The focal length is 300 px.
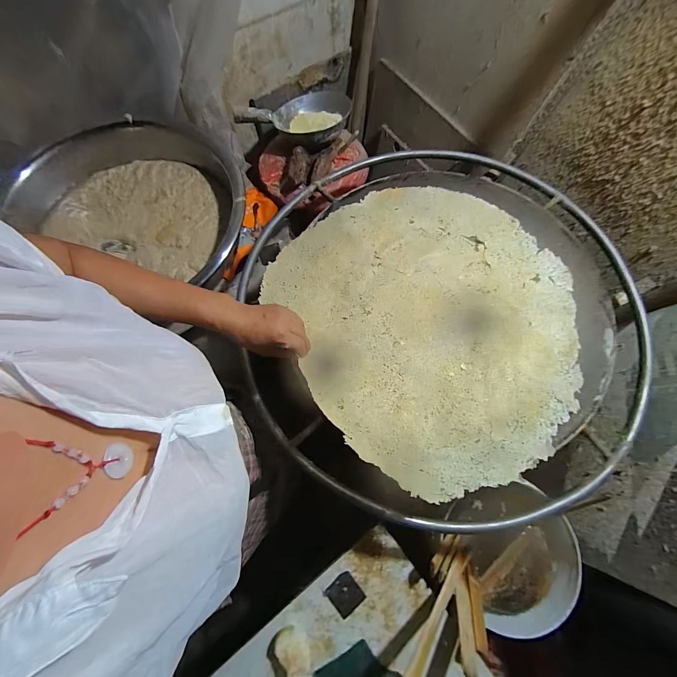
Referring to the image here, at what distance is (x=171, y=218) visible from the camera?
80.1 cm

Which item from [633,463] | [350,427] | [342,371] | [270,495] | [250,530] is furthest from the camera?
[270,495]

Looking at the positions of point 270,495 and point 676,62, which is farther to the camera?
point 270,495

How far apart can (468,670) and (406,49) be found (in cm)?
163.0

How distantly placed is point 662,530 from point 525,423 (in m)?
0.397

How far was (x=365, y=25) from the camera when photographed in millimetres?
965

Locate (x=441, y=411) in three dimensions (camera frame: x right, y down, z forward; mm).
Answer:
(180, 127, 516)

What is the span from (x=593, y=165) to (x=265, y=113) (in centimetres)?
85.5

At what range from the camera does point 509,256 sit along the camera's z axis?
614 mm

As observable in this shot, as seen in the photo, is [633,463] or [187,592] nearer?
[187,592]

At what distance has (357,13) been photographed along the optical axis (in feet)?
3.102

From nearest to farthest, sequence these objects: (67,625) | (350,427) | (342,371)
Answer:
(67,625), (350,427), (342,371)

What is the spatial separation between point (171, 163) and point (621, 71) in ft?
3.567

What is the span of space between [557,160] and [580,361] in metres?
0.563

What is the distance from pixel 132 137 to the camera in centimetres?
80.7

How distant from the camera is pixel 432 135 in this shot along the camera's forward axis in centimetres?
102.2

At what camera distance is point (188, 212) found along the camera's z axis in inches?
31.49

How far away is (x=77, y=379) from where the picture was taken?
0.663 ft

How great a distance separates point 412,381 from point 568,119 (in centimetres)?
73.3

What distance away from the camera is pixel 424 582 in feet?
1.949

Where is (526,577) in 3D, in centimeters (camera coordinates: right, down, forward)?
(40.7, 51.6, 63.8)

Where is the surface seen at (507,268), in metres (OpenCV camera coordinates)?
(0.346, -0.143, 0.606)

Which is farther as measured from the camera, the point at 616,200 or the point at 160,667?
the point at 616,200
